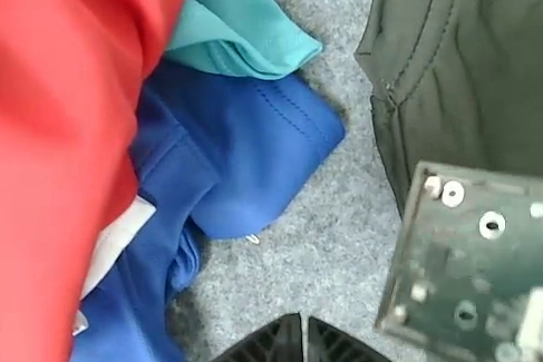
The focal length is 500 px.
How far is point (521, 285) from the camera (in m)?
0.095
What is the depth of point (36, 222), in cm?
10.3
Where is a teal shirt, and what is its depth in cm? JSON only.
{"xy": [235, 32], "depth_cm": 17.3}
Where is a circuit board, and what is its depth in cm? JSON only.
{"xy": [497, 250], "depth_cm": 9.7}
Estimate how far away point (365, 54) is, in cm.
20.8
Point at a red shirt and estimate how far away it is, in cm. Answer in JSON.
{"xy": [69, 43], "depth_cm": 10.6}
